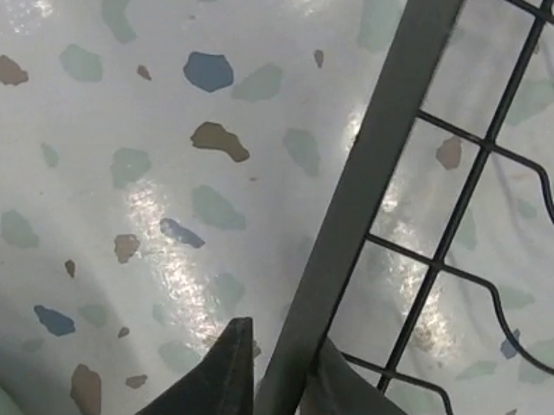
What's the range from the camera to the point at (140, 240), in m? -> It's about 0.191 m away.
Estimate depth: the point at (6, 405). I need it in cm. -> About 16.4 cm from the camera.
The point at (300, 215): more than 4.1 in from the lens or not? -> yes
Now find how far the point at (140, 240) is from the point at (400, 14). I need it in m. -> 0.111 m or so.
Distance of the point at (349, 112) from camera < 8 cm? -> no
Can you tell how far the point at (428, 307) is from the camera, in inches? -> It's 7.6 in away.
